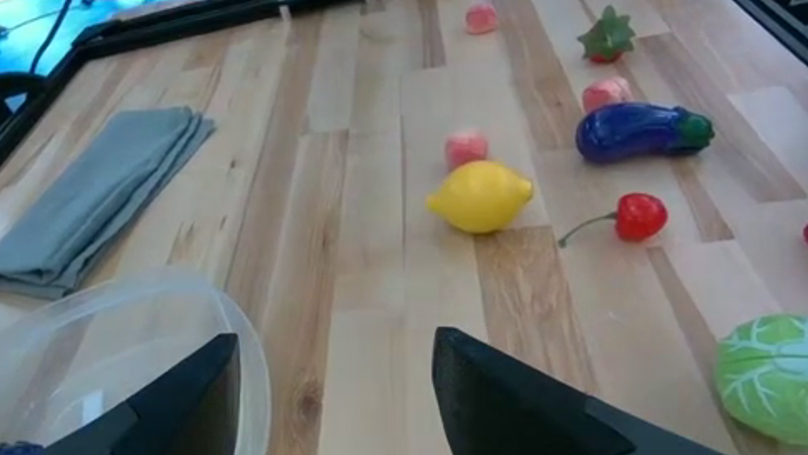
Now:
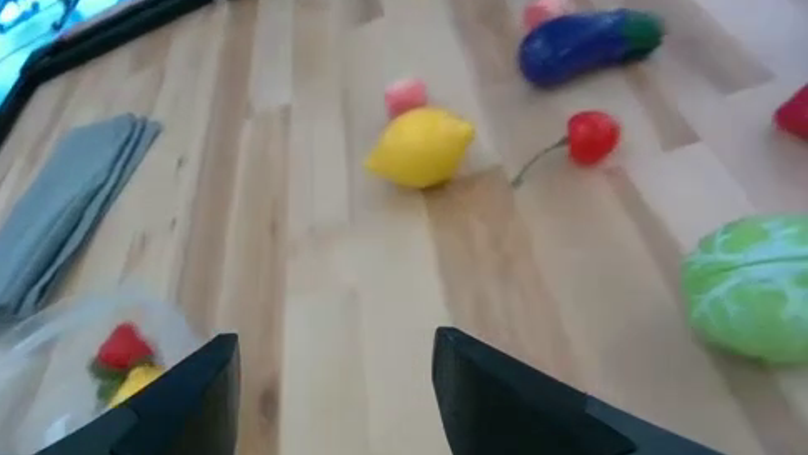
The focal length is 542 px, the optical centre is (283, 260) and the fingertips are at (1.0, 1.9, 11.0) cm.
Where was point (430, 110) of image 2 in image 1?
[494, 165]
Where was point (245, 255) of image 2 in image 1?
[295, 265]
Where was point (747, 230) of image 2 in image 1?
[783, 326]
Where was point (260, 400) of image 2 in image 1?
[299, 406]
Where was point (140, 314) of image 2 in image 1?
[185, 303]
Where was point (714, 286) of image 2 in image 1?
[748, 369]
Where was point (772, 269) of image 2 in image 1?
[803, 363]
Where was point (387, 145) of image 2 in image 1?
[449, 189]
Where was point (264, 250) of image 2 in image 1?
[314, 263]
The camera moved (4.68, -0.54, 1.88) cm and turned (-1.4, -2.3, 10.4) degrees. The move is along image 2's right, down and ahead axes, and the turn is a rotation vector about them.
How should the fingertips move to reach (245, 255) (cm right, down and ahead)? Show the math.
In image 1: (295, 265)
Lens distortion: small
Corrected for the turn = (295, 265) rotated by (1.4, 2.3, -10.4) degrees = (316, 248)
Disparity in x = 316 - 245 = 71 px
Pixels from centre = 316 - 283 = 33 px
Depth = (focal length * move right - pixels from centre * move ahead) / disparity = (542 * 4.68 - 33 * 1.88) / 71 = (2536.56 - 62.04) / 71 = 2474.52 / 71 = 34.9 cm
Right of the camera = (x - centre x) * depth / focal length = (245 - 283) * 34.9 / 542 = -2.4 cm
Down from the camera = (y - centre y) * depth / focal length = (255 - 260) * 34.9 / 542 = -0.3 cm
From the fingertips = (right, down, depth) - fingertips = (-2.4, -0.3, 34.9) - (1.0, 1.9, 11.0) = (-3.4, -2.2, 23.9) cm
Would the fingertips close on that exact spot? no
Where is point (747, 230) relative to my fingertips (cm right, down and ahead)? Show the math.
In image 1: (783, 326)
Lens distortion: small
Corrected for the turn = (783, 326) rotated by (1.4, 2.3, -10.4) degrees = (827, 218)
Disparity in x = 827 - 747 = 80 px
Pixels from centre = 827 - 283 = 544 px
Depth = (focal length * move right - pixels from centre * move ahead) / disparity = (542 * 4.68 - 544 * 1.88) / 80 = (2536.56 - 1022.72) / 80 = 1513.84 / 80 = 18.9 cm
Right of the camera ≈ 16.4 cm
Down from the camera ≈ -1.0 cm
From the fingertips = (right, down, depth) - fingertips = (16.4, -1.0, 18.9) - (1.0, 1.9, 11.0) = (15.4, -2.9, 7.9) cm
Would the fingertips close on that exact spot? no
